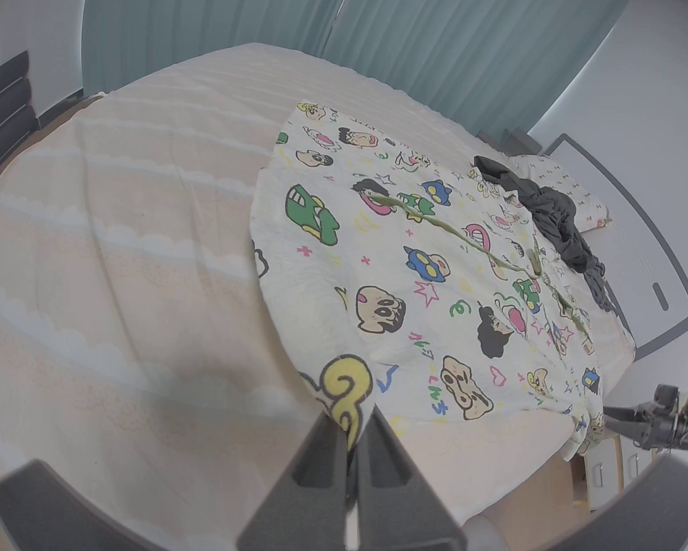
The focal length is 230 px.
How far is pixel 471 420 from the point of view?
5.14 inches

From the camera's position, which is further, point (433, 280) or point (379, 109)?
point (379, 109)

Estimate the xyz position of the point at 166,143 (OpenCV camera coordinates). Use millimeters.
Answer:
(-179, -134, 174)

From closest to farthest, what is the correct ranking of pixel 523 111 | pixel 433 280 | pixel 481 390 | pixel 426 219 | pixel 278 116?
pixel 481 390, pixel 433 280, pixel 426 219, pixel 278 116, pixel 523 111

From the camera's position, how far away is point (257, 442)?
3.39 inches

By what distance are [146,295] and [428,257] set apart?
0.225m

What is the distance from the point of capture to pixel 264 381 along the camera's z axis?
0.103 metres

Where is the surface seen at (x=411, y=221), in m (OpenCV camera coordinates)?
(0.071, -0.057, 0.229)

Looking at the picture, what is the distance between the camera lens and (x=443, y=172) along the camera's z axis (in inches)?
14.58

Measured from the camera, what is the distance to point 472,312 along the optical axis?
0.181m

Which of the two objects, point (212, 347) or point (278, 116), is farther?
point (278, 116)

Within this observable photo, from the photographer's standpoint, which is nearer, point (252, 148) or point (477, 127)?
point (252, 148)

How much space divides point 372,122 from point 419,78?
1204 millimetres

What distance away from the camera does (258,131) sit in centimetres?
23.8

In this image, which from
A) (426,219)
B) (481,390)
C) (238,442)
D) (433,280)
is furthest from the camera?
(426,219)

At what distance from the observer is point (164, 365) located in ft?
0.288

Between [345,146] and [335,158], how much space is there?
0.050 metres

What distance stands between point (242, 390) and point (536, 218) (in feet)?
2.591

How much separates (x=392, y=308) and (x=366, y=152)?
246 mm

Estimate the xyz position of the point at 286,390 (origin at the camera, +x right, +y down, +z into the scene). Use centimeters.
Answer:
(-2.9, 5.7, 10.4)

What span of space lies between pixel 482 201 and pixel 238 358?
0.468 meters

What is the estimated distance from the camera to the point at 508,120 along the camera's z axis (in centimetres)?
134.8

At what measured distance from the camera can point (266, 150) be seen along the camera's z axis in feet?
0.724
